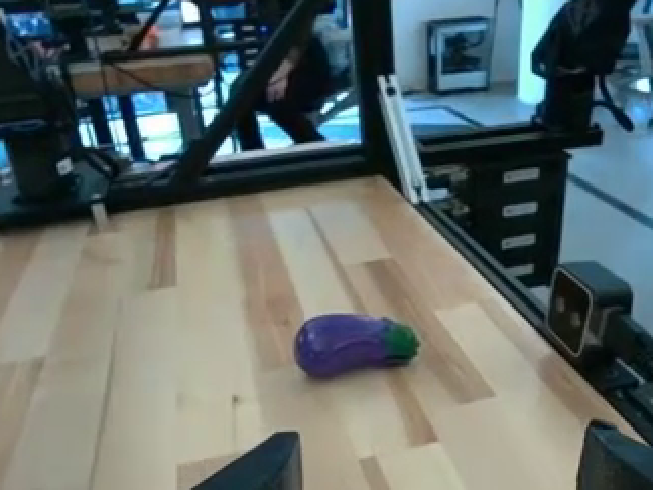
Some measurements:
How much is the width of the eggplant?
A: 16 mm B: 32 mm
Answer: B: 32 mm
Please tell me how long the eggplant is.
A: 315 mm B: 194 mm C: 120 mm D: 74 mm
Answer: D: 74 mm
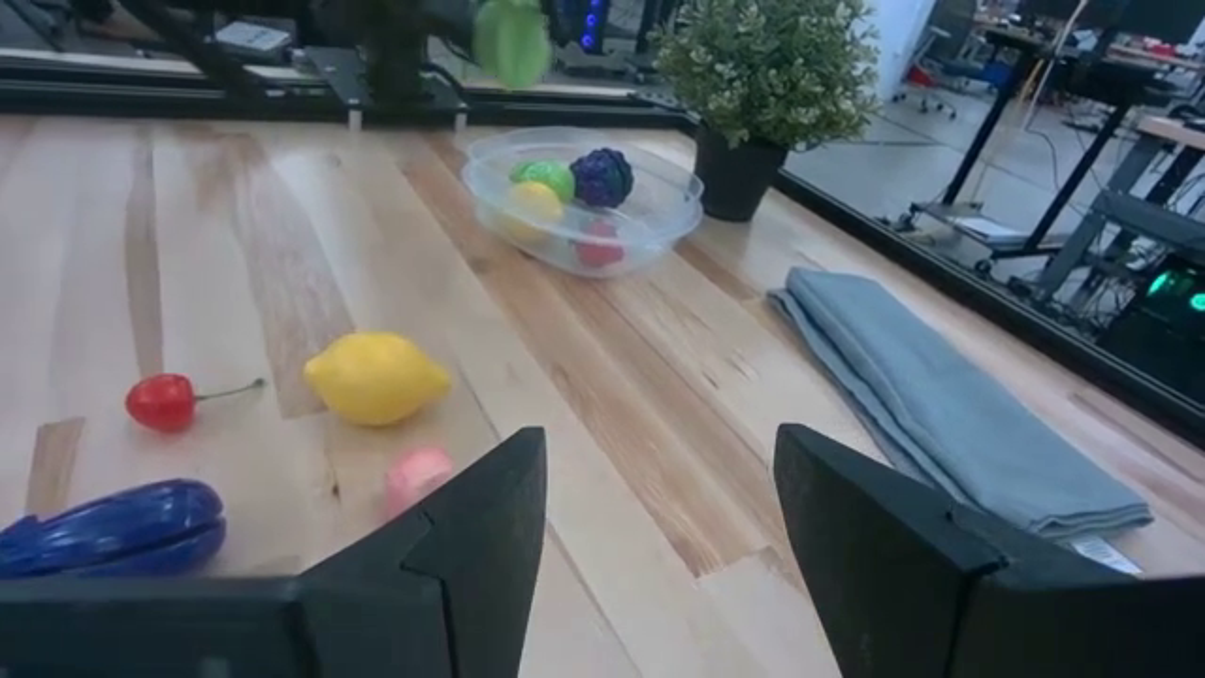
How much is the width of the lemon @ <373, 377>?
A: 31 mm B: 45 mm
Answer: B: 45 mm
